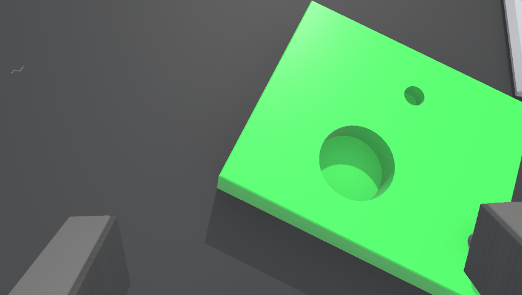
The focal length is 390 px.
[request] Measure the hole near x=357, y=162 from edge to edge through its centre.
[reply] Around 0.030 metres
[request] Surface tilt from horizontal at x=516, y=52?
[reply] Around 60 degrees
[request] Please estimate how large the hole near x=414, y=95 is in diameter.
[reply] Around 0.009 metres
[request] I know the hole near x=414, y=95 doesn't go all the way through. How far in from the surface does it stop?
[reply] Around 0.007 metres
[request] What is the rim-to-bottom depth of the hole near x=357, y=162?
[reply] Around 0.012 metres
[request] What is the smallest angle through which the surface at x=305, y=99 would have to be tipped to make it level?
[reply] Around 0 degrees
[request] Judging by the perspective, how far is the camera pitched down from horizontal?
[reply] Around 70 degrees
